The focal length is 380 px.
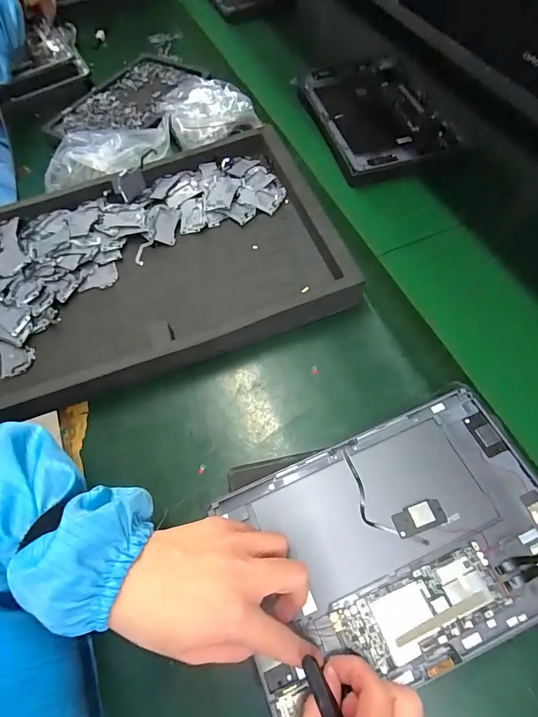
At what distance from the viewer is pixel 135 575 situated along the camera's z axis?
22.9 cm

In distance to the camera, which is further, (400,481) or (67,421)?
(67,421)

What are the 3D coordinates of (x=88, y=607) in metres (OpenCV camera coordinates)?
(-0.103, 0.143, 0.216)

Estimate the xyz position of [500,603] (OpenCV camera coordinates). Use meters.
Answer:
(0.166, 0.176, 0.270)

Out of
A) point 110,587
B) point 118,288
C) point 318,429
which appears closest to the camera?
point 110,587

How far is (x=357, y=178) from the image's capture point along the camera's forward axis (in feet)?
1.682

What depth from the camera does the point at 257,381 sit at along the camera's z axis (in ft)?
1.256

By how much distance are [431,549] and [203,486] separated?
19.3cm

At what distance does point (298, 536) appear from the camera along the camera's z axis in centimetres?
30.6

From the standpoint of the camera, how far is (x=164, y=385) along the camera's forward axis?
392 millimetres

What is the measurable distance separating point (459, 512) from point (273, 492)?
15.0 centimetres

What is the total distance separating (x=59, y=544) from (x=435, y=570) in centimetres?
25.9

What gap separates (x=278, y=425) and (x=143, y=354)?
14.6 cm

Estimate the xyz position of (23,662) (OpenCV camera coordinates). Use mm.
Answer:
(-145, 180, 223)

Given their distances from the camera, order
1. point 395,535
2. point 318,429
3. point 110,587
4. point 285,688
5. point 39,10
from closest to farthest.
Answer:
point 110,587 → point 285,688 → point 395,535 → point 318,429 → point 39,10

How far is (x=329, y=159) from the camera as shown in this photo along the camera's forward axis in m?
0.559

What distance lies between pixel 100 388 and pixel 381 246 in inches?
14.35

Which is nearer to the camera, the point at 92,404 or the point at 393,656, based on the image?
the point at 393,656

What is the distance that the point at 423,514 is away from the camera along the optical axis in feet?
0.990

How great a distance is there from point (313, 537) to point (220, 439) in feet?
0.391

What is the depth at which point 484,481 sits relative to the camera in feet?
1.022

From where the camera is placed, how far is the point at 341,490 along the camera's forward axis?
317mm

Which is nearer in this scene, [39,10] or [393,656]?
[393,656]
